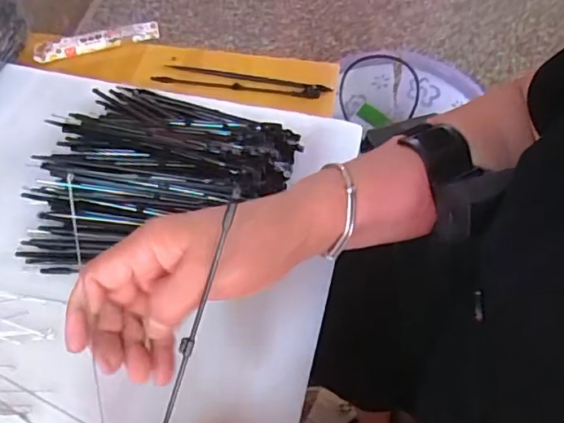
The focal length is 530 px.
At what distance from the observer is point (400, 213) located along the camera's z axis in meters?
0.351

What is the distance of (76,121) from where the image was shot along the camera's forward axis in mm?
474

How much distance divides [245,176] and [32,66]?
0.297m

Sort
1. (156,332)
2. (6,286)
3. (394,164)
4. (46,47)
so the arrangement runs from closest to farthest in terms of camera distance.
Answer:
(156,332) < (394,164) < (6,286) < (46,47)

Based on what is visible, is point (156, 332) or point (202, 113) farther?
point (202, 113)

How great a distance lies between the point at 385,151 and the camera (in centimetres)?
36.2

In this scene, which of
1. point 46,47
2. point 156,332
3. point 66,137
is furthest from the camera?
point 46,47

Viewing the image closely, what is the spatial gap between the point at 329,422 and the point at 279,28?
968mm

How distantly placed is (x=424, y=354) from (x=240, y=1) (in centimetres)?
120.4

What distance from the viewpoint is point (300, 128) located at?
0.488 meters

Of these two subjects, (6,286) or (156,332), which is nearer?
(156,332)

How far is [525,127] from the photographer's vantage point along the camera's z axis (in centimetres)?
35.3

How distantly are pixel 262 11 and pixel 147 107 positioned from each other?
0.996m

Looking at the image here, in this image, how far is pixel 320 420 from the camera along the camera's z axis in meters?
0.762

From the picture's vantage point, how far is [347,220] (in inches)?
13.24

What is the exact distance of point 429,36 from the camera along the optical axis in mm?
1326

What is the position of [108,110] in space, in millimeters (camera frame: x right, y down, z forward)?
(-164, -96, 503)

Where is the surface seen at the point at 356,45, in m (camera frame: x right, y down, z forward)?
(0.186, -0.416, 1.322)

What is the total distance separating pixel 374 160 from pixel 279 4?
116.6cm

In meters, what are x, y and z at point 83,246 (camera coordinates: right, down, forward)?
(-0.158, 0.028, 0.428)

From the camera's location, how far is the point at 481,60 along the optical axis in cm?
127.5

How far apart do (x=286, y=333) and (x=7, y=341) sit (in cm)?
19.8

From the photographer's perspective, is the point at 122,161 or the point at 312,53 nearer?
the point at 122,161
